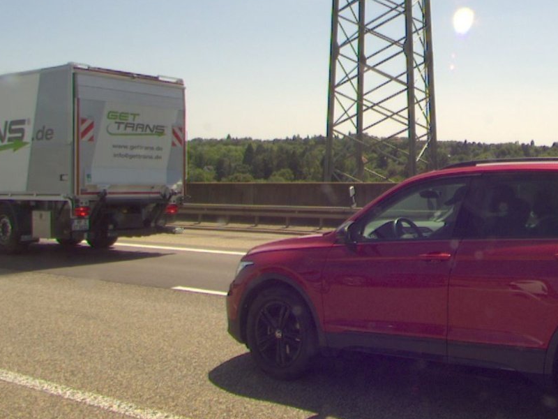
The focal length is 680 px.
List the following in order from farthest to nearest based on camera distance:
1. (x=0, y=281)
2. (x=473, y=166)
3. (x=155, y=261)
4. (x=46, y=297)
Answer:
1. (x=155, y=261)
2. (x=0, y=281)
3. (x=46, y=297)
4. (x=473, y=166)

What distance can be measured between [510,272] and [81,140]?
11413mm

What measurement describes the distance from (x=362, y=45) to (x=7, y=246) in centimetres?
4085

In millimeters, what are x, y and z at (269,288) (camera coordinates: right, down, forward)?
(-50, 613, 5761)

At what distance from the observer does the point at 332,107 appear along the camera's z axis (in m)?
48.1

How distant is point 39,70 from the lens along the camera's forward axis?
1474cm

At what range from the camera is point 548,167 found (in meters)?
4.18

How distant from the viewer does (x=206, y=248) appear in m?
16.5

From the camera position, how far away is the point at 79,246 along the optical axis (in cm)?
1752

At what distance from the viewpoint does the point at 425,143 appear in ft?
159

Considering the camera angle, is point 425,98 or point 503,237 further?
point 425,98

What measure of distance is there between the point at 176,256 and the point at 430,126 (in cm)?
3869

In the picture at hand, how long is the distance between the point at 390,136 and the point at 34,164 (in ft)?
111

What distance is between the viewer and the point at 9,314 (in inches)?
348

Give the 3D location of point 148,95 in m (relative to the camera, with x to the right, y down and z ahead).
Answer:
(-2.62, -2.30, 15.13)

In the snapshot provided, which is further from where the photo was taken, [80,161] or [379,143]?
[379,143]

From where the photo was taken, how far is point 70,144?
46.3ft

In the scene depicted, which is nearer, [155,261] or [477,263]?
[477,263]

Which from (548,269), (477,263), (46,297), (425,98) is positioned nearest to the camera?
(548,269)

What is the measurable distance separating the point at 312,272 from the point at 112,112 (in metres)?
10.3

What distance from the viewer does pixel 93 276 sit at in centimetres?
1200

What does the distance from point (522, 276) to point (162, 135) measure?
1228 centimetres

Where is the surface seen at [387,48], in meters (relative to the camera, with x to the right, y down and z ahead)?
(8.31, -11.91, 51.83)
